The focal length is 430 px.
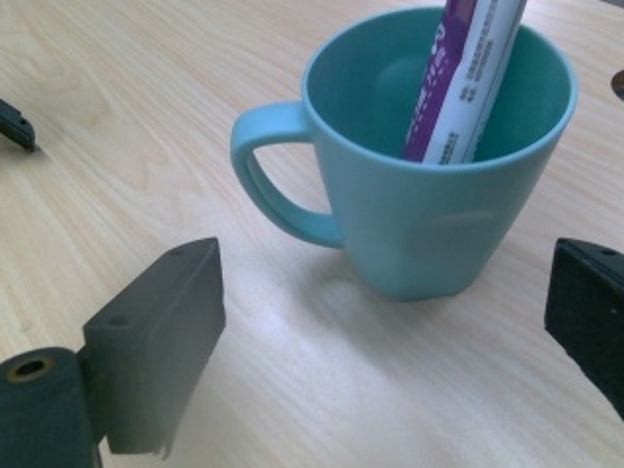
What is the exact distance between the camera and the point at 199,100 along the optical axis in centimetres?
31.1

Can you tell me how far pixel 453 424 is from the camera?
16.7cm

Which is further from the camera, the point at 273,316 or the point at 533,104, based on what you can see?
the point at 273,316

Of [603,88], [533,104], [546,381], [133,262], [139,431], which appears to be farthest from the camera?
[603,88]

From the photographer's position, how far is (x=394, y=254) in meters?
0.161

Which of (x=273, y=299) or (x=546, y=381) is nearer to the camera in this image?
(x=546, y=381)

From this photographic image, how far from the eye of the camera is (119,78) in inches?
13.36

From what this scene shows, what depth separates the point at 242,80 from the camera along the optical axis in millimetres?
319

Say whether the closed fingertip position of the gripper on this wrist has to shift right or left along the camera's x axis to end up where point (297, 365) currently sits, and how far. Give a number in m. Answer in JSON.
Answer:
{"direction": "left", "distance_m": 0.024}

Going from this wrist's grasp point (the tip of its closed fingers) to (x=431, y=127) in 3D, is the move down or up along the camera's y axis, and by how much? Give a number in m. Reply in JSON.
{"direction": "up", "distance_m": 0.045}

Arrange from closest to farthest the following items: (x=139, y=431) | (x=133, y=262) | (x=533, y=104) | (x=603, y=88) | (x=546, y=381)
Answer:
1. (x=139, y=431)
2. (x=533, y=104)
3. (x=546, y=381)
4. (x=133, y=262)
5. (x=603, y=88)

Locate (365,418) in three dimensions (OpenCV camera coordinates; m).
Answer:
(0.022, 0.076, 0.173)

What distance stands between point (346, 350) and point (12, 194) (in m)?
0.232

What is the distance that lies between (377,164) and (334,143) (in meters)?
0.016

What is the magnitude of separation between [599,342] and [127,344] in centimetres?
8.3

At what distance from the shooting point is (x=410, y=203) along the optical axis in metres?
0.128

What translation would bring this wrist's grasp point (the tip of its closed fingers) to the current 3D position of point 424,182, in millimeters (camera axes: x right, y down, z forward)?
(13, -21, 5)

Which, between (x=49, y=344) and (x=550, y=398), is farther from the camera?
(x=49, y=344)

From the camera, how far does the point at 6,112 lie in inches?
11.01

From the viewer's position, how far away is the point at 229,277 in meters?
0.221

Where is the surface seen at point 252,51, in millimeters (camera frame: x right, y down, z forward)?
(-46, -145, 340)

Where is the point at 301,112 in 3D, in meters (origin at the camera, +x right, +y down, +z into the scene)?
(-0.003, -0.041, 0.144)

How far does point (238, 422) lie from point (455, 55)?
0.165m

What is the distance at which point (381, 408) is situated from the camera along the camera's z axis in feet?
0.572

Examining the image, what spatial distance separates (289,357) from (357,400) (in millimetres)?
36

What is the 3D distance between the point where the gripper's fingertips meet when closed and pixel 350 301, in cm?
9.7

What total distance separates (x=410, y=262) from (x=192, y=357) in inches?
4.05
